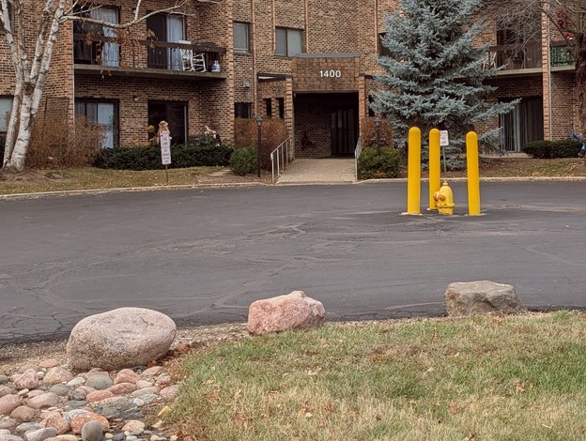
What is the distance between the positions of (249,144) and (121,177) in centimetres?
772

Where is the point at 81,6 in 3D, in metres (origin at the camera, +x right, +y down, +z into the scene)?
(-7.07, -7.19, 29.64)

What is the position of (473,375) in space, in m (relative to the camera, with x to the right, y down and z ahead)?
(1.05, 0.89, 5.24)

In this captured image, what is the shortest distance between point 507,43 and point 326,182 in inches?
483

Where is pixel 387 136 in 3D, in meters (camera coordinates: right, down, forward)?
(3.40, -3.02, 31.72)

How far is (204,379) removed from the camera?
211 inches

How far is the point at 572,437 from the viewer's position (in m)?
4.28

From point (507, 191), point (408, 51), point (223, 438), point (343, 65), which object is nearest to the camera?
point (223, 438)

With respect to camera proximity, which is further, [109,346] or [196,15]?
[196,15]

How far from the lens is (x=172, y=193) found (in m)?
21.6

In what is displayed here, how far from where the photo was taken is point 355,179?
1071 inches

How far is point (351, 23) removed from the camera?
39241 mm

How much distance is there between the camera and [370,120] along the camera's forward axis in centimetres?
3106

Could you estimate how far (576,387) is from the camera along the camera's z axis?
16.5 ft

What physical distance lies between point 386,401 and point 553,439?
96 cm

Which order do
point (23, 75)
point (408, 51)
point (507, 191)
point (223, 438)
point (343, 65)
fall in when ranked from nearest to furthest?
point (223, 438) < point (507, 191) < point (23, 75) < point (408, 51) < point (343, 65)

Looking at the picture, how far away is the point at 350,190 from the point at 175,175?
6519 mm

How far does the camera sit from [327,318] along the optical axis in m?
7.31

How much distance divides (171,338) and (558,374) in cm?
260

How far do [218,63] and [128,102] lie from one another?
12.6 feet

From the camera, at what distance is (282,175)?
28924 millimetres

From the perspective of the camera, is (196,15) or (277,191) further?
(196,15)

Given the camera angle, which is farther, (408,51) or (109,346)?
(408,51)
